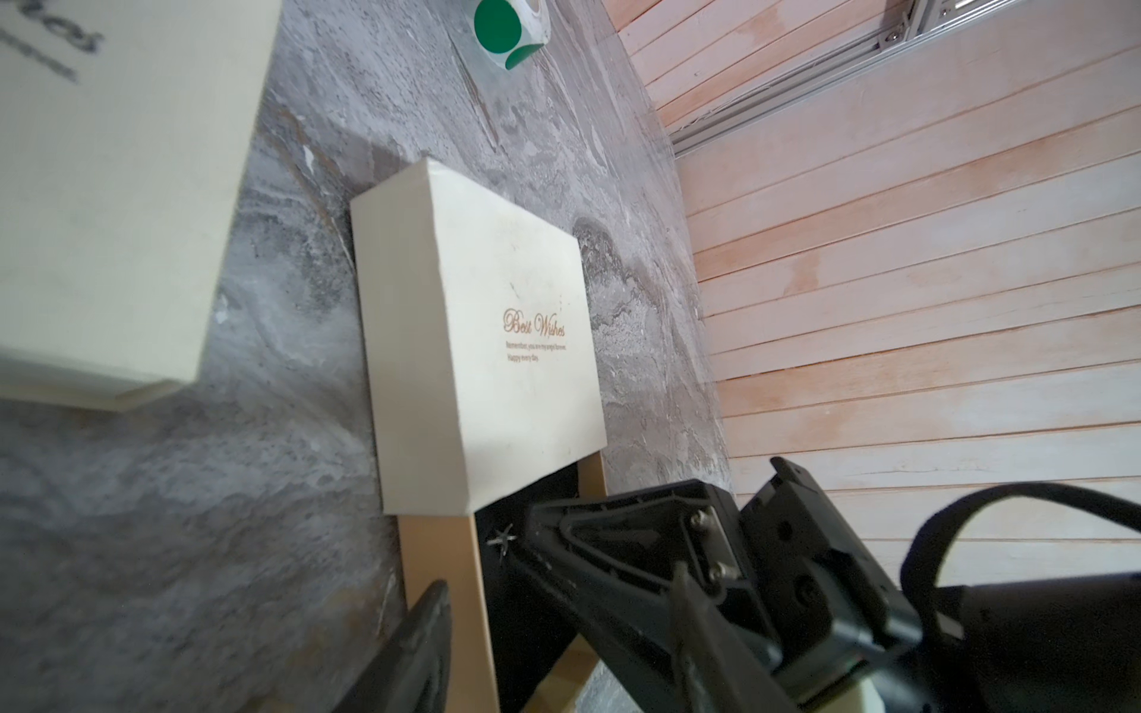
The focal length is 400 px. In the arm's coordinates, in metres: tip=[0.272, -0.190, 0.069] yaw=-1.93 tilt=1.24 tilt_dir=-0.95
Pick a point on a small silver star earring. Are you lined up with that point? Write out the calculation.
Small silver star earring: pixel (501, 539)
Spot straight below the gripper: (485, 588)
Error right in the picture ≈ 0.021 m
Error up in the picture ≈ 0.012 m
Picture right, in the arm's axes = (cos(yaw), sin(yaw)) = (cos(-1.93), sin(-1.93)) = (-0.352, -0.936)
Picture up, in the arm's axes = (-sin(yaw), cos(yaw)) = (0.936, -0.352)
Move = error right × picture right + error up × picture up = 0.021 × (-0.352, -0.936) + 0.012 × (0.936, -0.352) = (0.004, -0.024) m
New position = tip + move = (0.272, -0.190) + (0.004, -0.024) = (0.276, -0.214) m
Distance to move = √(0.004² + (-0.024)²) = 0.024 m
Lined up (within 0.02 m)? 0.024 ≥ 0.02, so no
